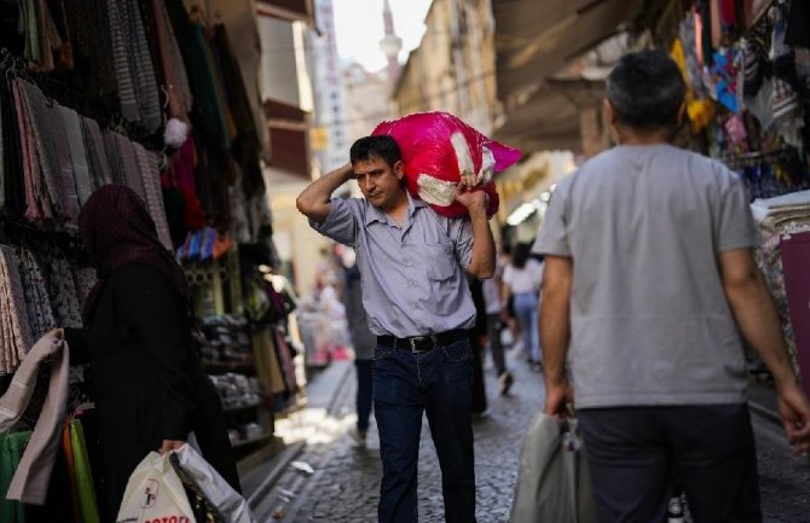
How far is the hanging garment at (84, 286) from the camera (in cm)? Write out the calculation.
Edges: (78, 267), (83, 302)
Physical size ≈ 19.4 cm
Size in the image = sqrt((83 - 78)^2 + (302 - 267)^2) = 35 px
Focal length ≈ 1140 px
Depth = focal length * physical size / size in the image = 1140 * 19.4 / 35 = 631.9 cm
